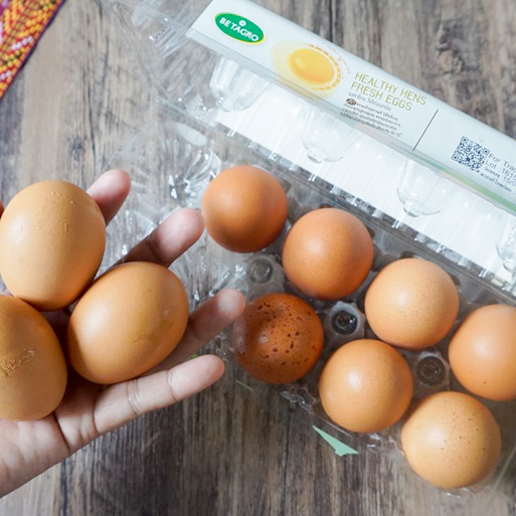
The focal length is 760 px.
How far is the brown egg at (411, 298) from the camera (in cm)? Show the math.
Edge pixels: (363, 305), (459, 305)
Physical size ≈ 4.6 cm
Size in pixels = 459 − 363 = 96 px
Depth = focal length × physical size ÷ size in pixels = 760 × 4.6 ÷ 96 = 36.4 cm
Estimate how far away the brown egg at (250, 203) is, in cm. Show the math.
Edge pixels: (245, 165), (245, 253)
Physical size ≈ 4.5 cm
Size in pixels = 253 − 165 = 88 px
Depth = focal length × physical size ÷ size in pixels = 760 × 4.5 ÷ 88 = 38.9 cm
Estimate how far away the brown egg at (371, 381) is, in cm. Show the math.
Edge pixels: (318, 386), (413, 386)
Physical size ≈ 4.5 cm
Size in pixels = 413 − 318 = 95 px
Depth = focal length × physical size ÷ size in pixels = 760 × 4.5 ÷ 95 = 36.0 cm
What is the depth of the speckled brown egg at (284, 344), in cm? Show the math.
Edge pixels: (278, 293), (278, 384)
Physical size ≈ 4.5 cm
Size in pixels = 384 − 293 = 91 px
Depth = focal length × physical size ÷ size in pixels = 760 × 4.5 ÷ 91 = 37.6 cm
